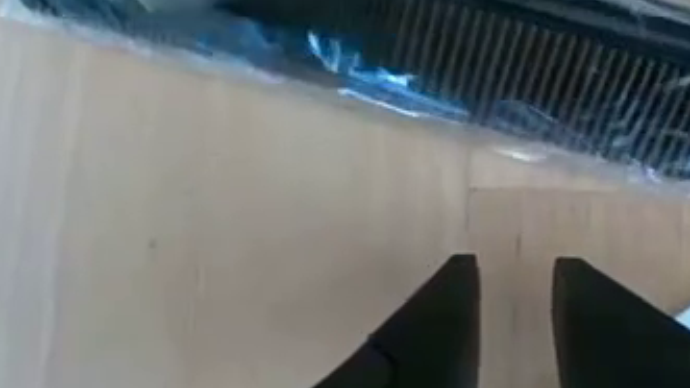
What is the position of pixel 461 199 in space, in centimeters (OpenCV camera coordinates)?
(2.1, 0.1, 12.0)

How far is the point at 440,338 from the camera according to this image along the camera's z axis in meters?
0.075

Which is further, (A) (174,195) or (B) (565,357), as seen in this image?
(A) (174,195)

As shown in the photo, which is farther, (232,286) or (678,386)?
(232,286)

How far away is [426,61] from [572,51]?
26mm

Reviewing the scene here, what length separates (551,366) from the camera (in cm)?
12.1

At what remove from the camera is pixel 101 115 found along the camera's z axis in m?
0.123

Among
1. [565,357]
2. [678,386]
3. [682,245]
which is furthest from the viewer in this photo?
[682,245]

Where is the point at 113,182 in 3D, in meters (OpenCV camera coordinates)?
(-0.039, -0.002, 0.123)

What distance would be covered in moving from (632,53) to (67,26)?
0.319ft

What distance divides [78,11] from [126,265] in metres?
0.043

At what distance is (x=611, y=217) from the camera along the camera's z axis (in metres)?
0.119

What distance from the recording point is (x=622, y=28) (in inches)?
4.39

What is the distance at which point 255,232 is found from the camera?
12.2cm

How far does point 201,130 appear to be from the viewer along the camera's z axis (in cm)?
12.2

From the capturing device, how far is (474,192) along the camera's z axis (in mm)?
120

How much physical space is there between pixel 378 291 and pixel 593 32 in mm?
59

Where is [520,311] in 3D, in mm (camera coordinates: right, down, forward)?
(32, 22, 121)

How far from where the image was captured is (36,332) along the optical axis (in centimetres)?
12.5

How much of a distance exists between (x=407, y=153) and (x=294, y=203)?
0.021 metres

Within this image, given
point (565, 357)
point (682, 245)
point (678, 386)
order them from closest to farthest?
1. point (678, 386)
2. point (565, 357)
3. point (682, 245)

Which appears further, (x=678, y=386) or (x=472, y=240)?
(x=472, y=240)

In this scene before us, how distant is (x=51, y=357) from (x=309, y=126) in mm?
58
